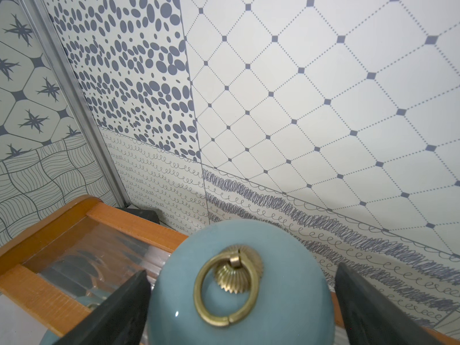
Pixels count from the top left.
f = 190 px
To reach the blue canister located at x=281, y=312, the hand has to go right.
